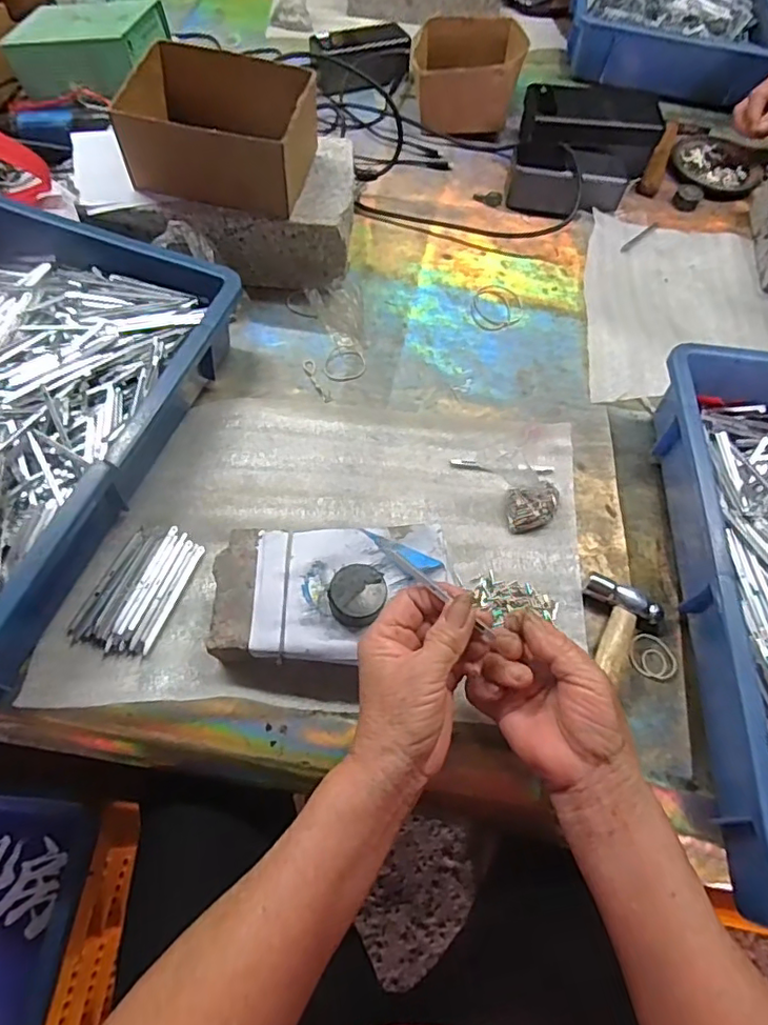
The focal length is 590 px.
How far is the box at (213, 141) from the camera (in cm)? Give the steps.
Opposite edges: (111, 107), (317, 148)
True span ≈ 19.2 cm
Apparent span = √((317 − 111)² + (148 − 107)²) = 210 px
Distance = focal length × true span / apparent span = 590 × 19.2 / 210 = 53.9 cm
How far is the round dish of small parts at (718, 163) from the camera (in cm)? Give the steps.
Opposite edges: (670, 155), (763, 179)
True span ≈ 12.5 cm
Apparent span = √((763 − 670)² + (179 − 155)²) = 96 px
Distance = focal length × true span / apparent span = 590 × 12.5 / 96 = 76.8 cm
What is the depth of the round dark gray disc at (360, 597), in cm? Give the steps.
Opposite edges: (357, 563), (357, 630)
True span ≈ 4.5 cm
Apparent span = 630 − 563 = 67 px
Distance = focal length × true span / apparent span = 590 × 4.5 / 67 = 39.6 cm
